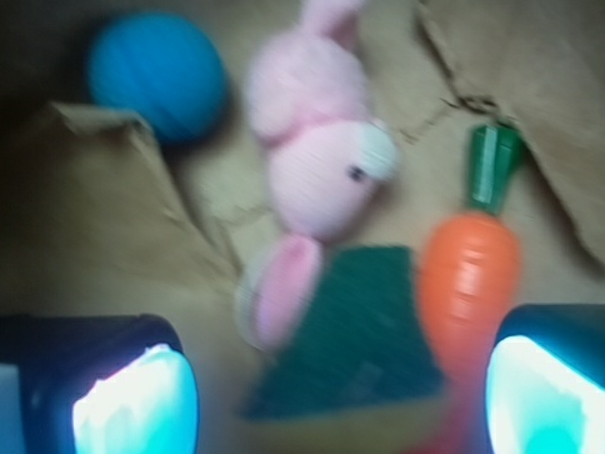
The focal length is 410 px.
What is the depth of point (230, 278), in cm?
13.3
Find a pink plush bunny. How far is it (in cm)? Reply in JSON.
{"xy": [321, 163], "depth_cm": 11.2}
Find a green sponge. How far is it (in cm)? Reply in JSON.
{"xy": [353, 349], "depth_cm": 9.3}
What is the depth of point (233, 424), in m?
0.124
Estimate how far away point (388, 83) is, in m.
0.150
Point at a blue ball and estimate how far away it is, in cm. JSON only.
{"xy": [158, 74], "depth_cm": 11.3}
